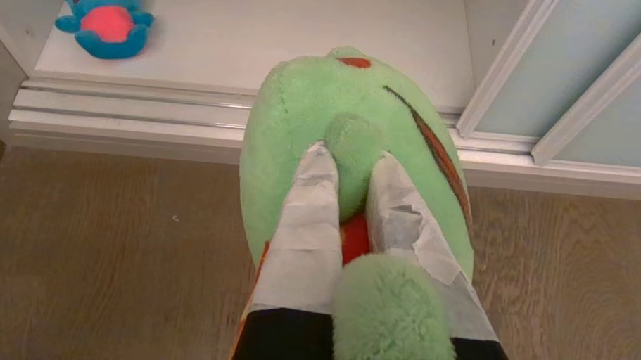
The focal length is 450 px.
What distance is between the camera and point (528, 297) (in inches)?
29.50

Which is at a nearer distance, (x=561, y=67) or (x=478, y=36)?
(x=561, y=67)

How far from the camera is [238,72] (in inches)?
31.61

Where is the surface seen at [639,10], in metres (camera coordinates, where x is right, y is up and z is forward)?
(0.372, 0.198, 0.538)

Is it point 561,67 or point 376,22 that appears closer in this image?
point 561,67

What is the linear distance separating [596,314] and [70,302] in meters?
0.842

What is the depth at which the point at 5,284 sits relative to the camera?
2.263 ft

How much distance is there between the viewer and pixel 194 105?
30.60 inches

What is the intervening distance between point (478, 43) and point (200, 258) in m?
0.615

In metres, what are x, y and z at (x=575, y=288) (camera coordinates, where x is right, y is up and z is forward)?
(0.426, -0.182, 0.765)

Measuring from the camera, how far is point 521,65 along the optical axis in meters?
0.624

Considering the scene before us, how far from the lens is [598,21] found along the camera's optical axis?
1.819 feet

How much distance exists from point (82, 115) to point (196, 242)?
29.3cm

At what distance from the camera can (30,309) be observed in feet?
2.218

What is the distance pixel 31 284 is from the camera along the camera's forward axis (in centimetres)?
69.3

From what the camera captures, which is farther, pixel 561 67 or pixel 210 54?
pixel 210 54

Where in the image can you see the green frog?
(305, 112)

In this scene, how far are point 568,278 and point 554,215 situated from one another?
0.376ft
